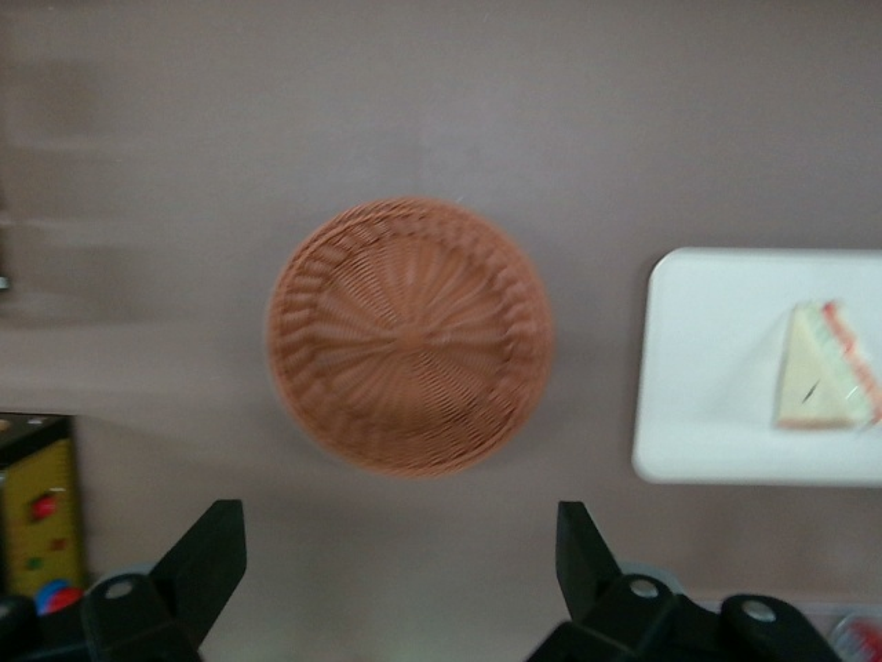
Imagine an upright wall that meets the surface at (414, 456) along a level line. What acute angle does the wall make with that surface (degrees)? Approximately 38 degrees
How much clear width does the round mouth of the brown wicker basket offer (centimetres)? Approximately 27.4 centimetres
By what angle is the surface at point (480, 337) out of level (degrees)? Approximately 2 degrees
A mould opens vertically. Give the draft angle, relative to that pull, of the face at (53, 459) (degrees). Approximately 3 degrees
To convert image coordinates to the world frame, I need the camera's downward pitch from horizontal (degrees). Approximately 80 degrees
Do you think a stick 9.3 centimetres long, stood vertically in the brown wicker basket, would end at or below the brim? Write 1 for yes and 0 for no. 0
